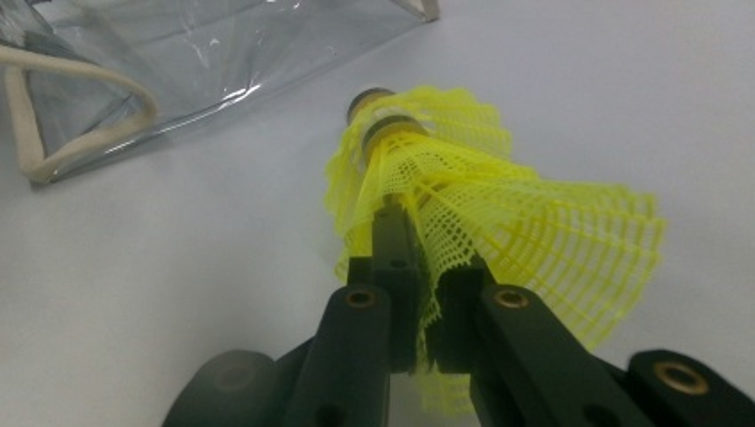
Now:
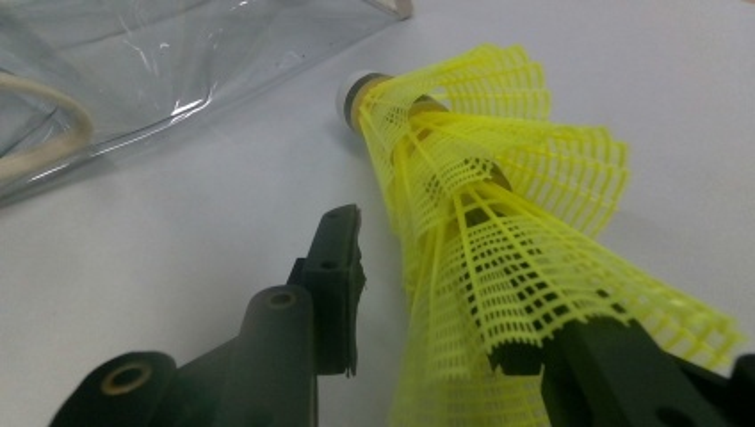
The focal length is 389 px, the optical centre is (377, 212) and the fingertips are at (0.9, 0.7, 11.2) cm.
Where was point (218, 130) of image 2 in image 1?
[256, 117]
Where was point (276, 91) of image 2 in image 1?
[308, 84]
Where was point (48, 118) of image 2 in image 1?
[124, 102]
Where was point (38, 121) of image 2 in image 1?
[116, 104]
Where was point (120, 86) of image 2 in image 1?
[179, 77]
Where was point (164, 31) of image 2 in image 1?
[218, 29]
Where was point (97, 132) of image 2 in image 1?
[160, 115]
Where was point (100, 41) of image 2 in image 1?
[166, 39]
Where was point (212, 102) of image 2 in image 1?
[253, 92]
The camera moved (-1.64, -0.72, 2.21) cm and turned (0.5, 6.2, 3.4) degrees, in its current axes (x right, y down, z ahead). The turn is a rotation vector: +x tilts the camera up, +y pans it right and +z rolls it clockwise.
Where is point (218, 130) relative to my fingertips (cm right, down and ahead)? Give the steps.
In image 1: (256, 117)
Lens distortion: small
With the camera's turn undone = (256, 117) rotated by (-0.5, -6.2, -3.4) degrees = (203, 126)
Disparity in x = 203 - 218 = -15 px
Pixels from centre = 203 - 377 = -174 px
Depth = (focal length * move right - pixels from centre * move ahead) / disparity = (389 * (-1.64) - (-174) * 2.21) / (-15) = (-637.96 - (-384.54)) / (-15) = -253.42 / (-15) = 16.9 cm
Right of the camera = (x - centre x) * depth / focal length = (218 - 377) * 16.9 / 389 = -6.9 cm
Down from the camera = (y - centre y) * depth / focal length = (130 - 212) * 16.9 / 389 = -3.6 cm
Offset = (right, down, depth) - fingertips = (-6.9, -3.6, 16.9) - (0.9, 0.7, 11.2) = (-7.8, -4.3, 5.7) cm
Would closing now pinch that exact spot? no
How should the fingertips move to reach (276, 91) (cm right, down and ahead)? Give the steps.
In image 1: (308, 84)
Lens distortion: small
With the camera's turn undone = (308, 84) rotated by (-0.5, -6.2, -3.4) degrees = (256, 90)
Disparity in x = 256 - 276 = -20 px
Pixels from centre = 256 - 377 = -121 px
Depth = (focal length * move right - pixels from centre * move ahead) / disparity = (389 * (-1.64) - (-121) * 2.21) / (-20) = (-637.96 - (-267.41)) / (-20) = -370.55 / (-20) = 18.5 cm
Right of the camera = (x - centre x) * depth / focal length = (276 - 377) * 18.5 / 389 = -4.8 cm
Down from the camera = (y - centre y) * depth / focal length = (91 - 212) * 18.5 / 389 = -5.8 cm
Offset = (right, down, depth) - fingertips = (-4.8, -5.8, 18.5) - (0.9, 0.7, 11.2) = (-5.7, -6.5, 7.3) cm
Would closing now pinch that exact spot? no
